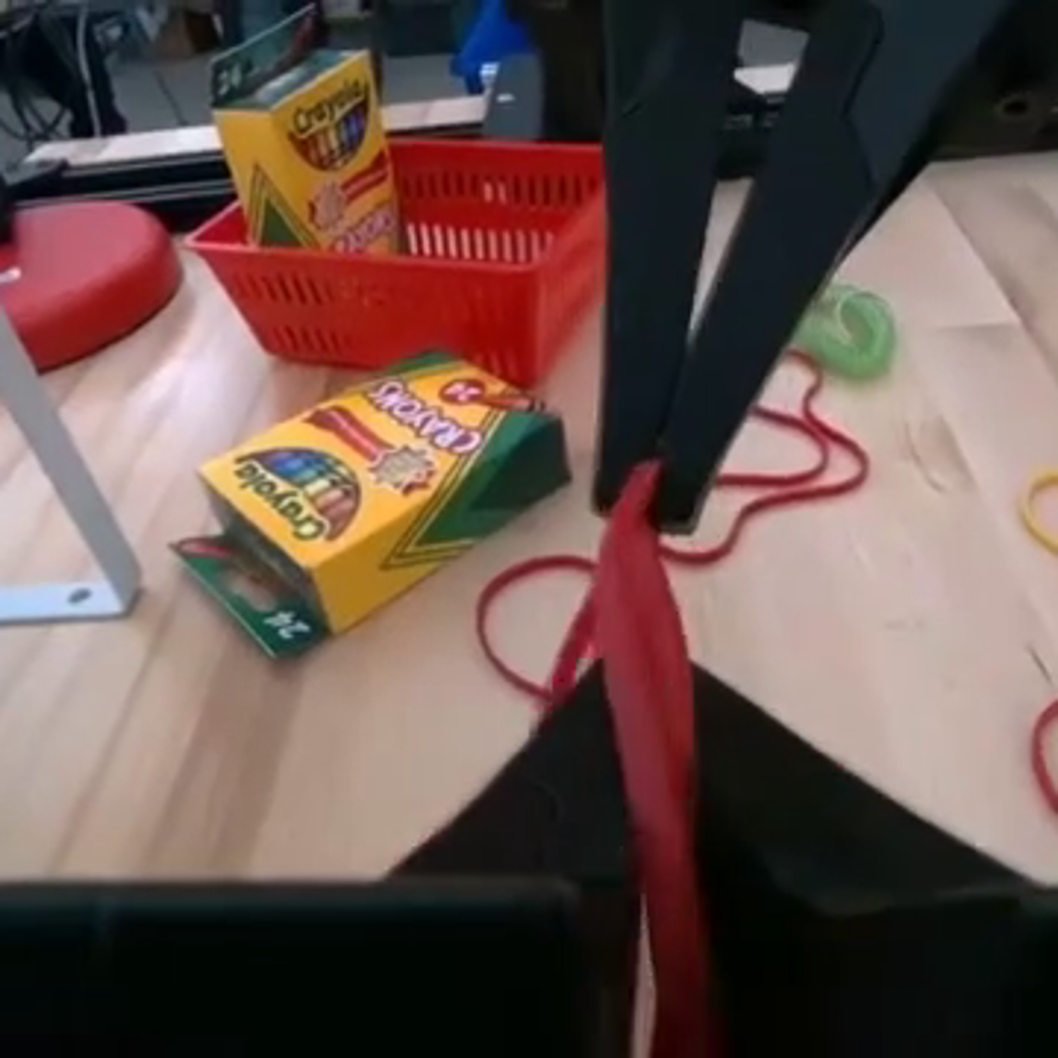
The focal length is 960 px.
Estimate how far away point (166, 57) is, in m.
2.62
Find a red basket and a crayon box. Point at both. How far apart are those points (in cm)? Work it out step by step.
Red basket: pixel (483, 292), depth ~ 33.6 cm
Crayon box: pixel (365, 489), depth ~ 29.0 cm
Offset in the image plane ~ 7.9 cm
Depth offset = 33.6 - 29.0 = 4.6 cm
Distance = sqrt(offset in the image plane**2 + depth offset**2) = sqrt(7.9**2 + 4.6**2) = 9.1 cm
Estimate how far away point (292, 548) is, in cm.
27.3
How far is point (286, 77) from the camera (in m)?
0.37
